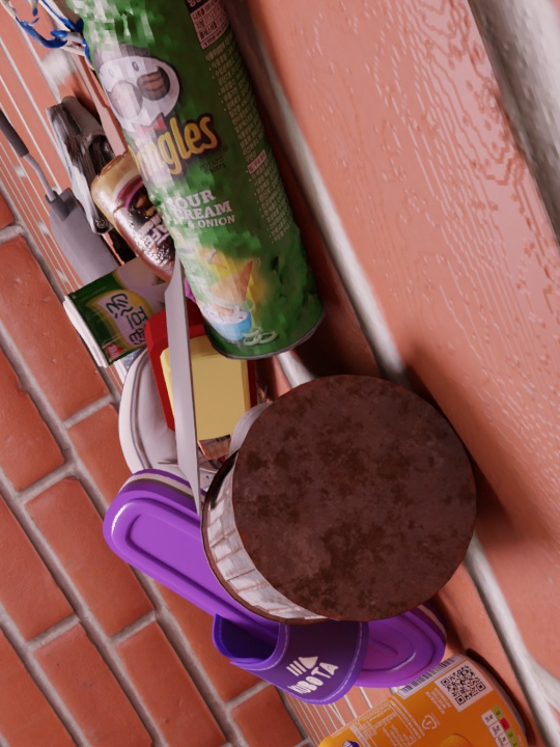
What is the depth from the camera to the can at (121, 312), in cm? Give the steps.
Edges: (78, 333), (167, 284)
Real size across the view ~ 8.3 cm
Size in the image = sqrt((167 - 78)**2 + (333 - 284)**2) = 102 px
Focal length ~ 950 px
Depth = focal length * real size / size in the image = 950 * 8.3 / 102 = 77.3 cm
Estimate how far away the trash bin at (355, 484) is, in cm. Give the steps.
Edges: (203, 501), (477, 501)
Real size across the view ~ 16.3 cm
Size in the image = 477 - 203 = 274 px
Depth = focal length * real size / size in the image = 950 * 16.3 / 274 = 56.5 cm
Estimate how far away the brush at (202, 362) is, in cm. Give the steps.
Edges: (187, 301), (223, 437)
Real size across the view ~ 11.7 cm
Size in the image = sqrt((223 - 187)**2 + (437 - 301)**2) = 141 px
Depth = focal length * real size / size in the image = 950 * 11.7 / 141 = 78.8 cm
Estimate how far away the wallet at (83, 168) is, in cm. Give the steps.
Edges: (65, 97), (112, 229)
Real size across the view ~ 13.5 cm
Size in the image = sqrt((112 - 65)**2 + (229 - 97)**2) = 140 px
Depth = focal length * real size / size in the image = 950 * 13.5 / 140 = 91.6 cm
